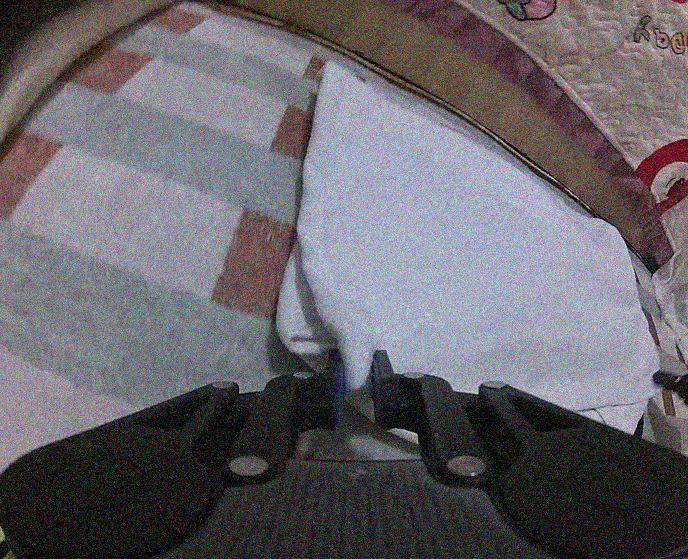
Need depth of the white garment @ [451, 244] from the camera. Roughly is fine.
About 25 centimetres.
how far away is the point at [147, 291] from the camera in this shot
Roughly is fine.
About 17 centimetres.
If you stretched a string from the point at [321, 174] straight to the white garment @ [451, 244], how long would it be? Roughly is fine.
About 10 centimetres.
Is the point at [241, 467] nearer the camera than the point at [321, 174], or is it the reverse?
The point at [241, 467].
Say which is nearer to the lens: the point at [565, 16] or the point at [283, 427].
The point at [283, 427].
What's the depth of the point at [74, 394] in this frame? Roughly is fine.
About 13 centimetres.
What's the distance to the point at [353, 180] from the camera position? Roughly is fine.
About 24 centimetres.
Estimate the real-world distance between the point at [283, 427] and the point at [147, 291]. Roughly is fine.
About 13 centimetres.
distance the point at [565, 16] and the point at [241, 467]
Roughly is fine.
About 56 centimetres.
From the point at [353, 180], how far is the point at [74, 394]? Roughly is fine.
About 21 centimetres.
